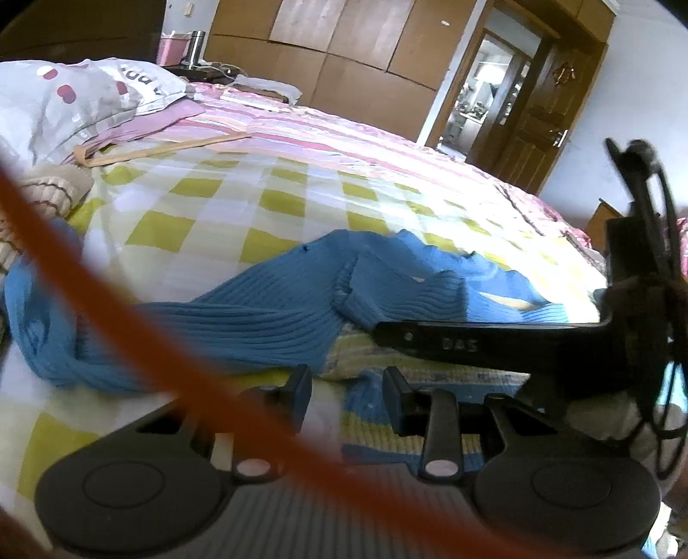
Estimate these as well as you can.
The 3D distance between pixel (556,191) and pixel (392,137) comes to 74.5 inches.
Comparing pixel (320,80) and pixel (430,262), the smaller distance from the camera belongs to pixel (430,262).
The distance separating pixel (430,262) and pixel (320,80) is roughly 82.8 inches.
Of pixel (392,137) and pixel (556,191), the more distant from the viewpoint is pixel (556,191).
From the viewpoint of this photo, pixel (338,375) is 8.5 inches away.
